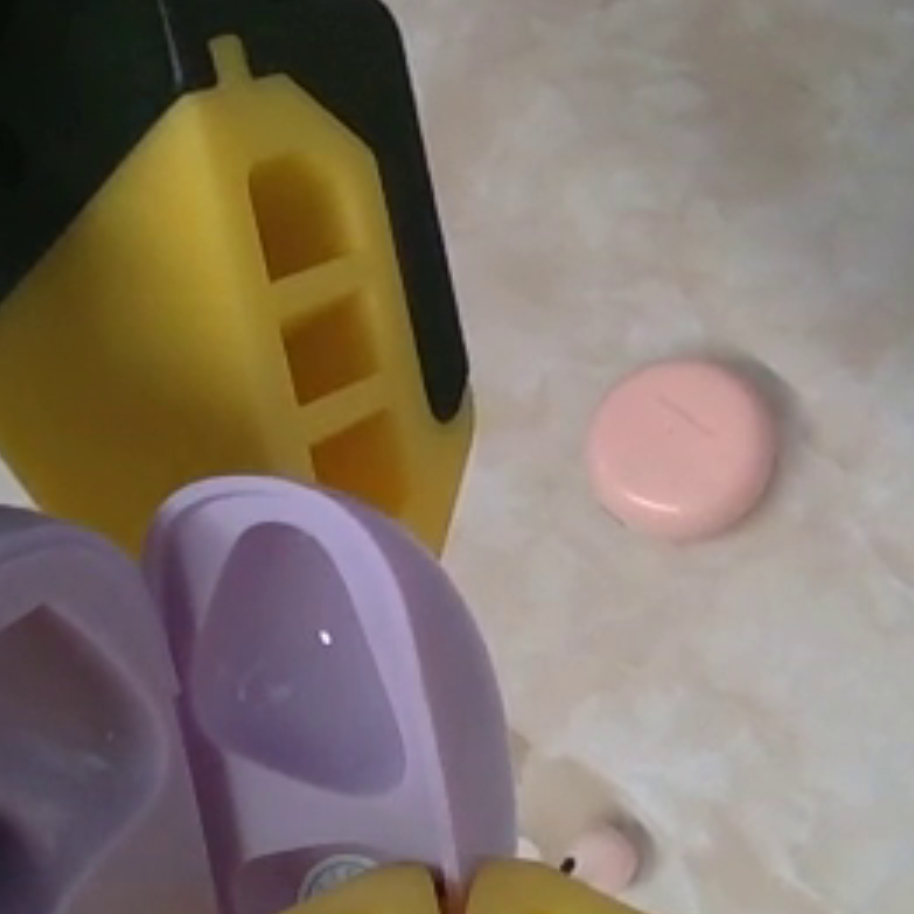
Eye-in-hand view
(1) The pink disc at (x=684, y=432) is fixed in place. Closer to the camera or farther from it: which way does the pink case at (x=15, y=765) have to go to reach it?
Solution: farther
(2) Without touching the camera, which way should the pink case at (x=15, y=765) be moved sideways so that it's centred horizontally in the frame?
Solution: right
(3) In the photo, does the pink disc lie right or left of the pink case at (x=15, y=765)?
Solution: right
